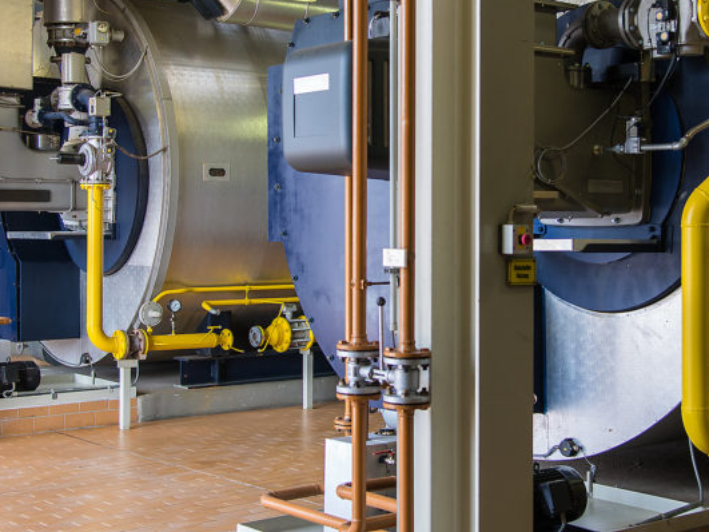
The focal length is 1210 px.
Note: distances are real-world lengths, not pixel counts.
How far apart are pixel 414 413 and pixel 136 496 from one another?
357cm

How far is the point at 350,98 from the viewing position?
168 inches

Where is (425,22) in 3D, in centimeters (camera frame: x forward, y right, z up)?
(373, 22, 76)

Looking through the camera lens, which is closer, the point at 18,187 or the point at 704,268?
the point at 704,268

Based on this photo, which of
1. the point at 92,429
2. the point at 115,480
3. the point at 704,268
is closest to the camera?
the point at 704,268

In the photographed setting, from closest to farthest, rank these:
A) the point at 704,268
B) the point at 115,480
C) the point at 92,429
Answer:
the point at 704,268
the point at 115,480
the point at 92,429

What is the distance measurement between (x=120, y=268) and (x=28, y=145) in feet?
4.43

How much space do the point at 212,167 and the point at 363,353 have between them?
654cm

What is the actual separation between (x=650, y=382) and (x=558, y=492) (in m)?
0.84

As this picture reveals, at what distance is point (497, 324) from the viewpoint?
3796 millimetres

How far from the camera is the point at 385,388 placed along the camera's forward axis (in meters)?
3.78

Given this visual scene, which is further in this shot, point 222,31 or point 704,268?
point 222,31

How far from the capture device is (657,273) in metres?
5.29

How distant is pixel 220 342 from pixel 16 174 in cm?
212

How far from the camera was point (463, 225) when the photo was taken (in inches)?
149

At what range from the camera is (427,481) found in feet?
12.3

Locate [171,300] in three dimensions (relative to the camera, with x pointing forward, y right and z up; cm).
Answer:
(1005, -149, -28)

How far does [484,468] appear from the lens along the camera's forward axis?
376 cm

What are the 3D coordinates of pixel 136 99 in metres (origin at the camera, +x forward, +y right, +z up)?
(10.22, -1.82, 1.39)

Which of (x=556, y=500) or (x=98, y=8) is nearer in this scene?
(x=556, y=500)

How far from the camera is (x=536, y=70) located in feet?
16.3

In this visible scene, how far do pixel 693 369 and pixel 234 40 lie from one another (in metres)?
6.90

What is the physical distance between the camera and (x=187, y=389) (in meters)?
10.0
